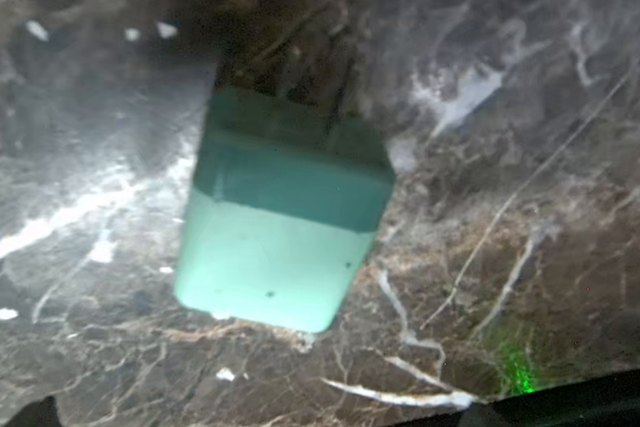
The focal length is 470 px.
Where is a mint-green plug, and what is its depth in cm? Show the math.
Position in the image: (279, 219)
Edges: (189, 194), (375, 233)
Size in pixels = √((375 − 189)² + (233 − 194)²) = 190 px
Physical size ≈ 4.0 cm
Depth = focal length × physical size / size in pixels = 470 × 4.0 / 190 = 9.9 cm
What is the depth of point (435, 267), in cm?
13.7
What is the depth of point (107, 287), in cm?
14.0
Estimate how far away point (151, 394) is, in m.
0.162
